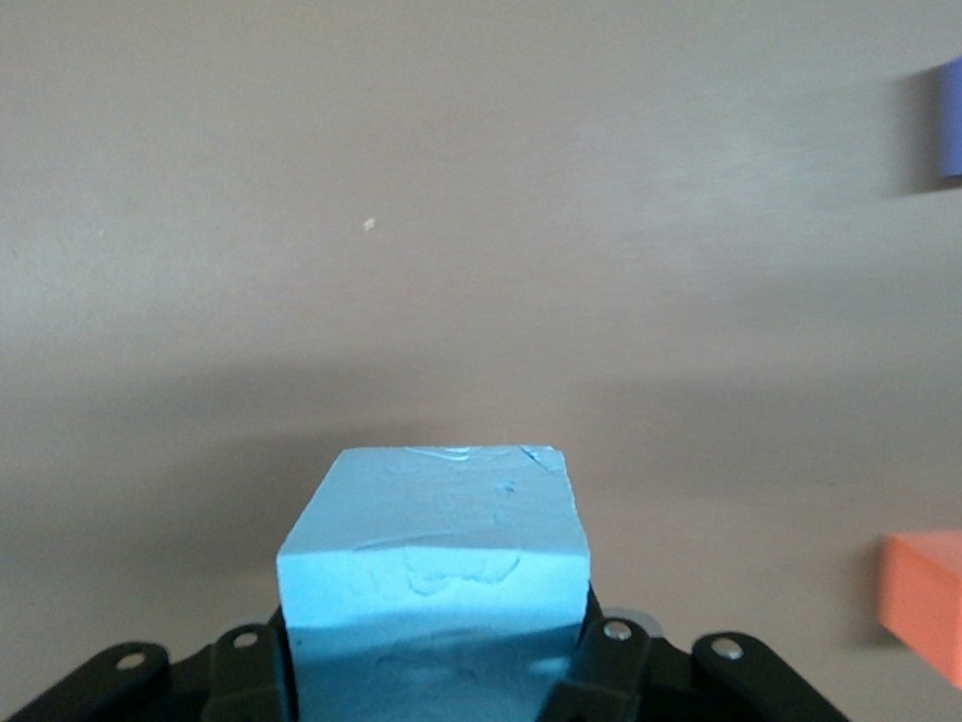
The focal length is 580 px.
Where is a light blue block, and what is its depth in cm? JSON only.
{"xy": [436, 564], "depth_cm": 11.2}
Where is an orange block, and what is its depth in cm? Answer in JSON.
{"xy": [920, 602], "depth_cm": 31.5}
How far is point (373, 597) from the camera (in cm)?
11.3
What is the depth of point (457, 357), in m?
0.33
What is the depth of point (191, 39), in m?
0.31
